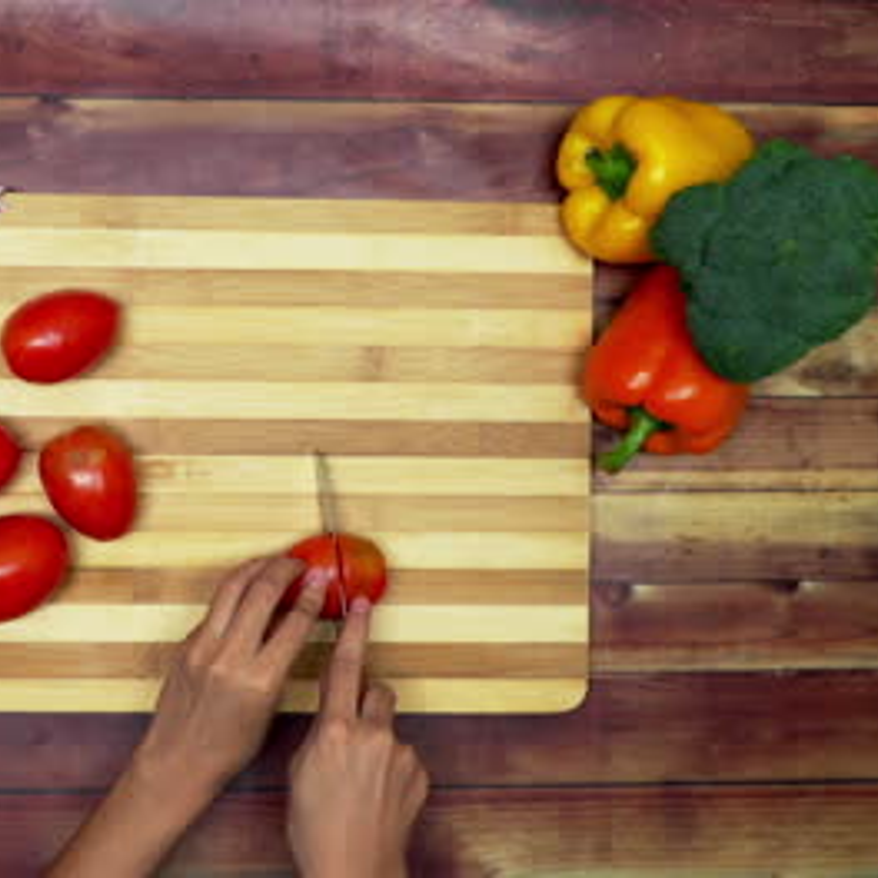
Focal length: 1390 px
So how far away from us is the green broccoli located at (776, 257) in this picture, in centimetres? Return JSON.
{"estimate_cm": 66.4}
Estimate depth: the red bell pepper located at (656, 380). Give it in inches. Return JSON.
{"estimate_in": 28.1}
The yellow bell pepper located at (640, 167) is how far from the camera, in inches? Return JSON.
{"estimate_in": 27.9}
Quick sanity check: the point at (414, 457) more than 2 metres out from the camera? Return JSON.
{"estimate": false}
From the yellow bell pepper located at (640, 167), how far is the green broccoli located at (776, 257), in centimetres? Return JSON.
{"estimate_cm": 8.6}
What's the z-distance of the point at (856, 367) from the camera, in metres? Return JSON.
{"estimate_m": 0.790}
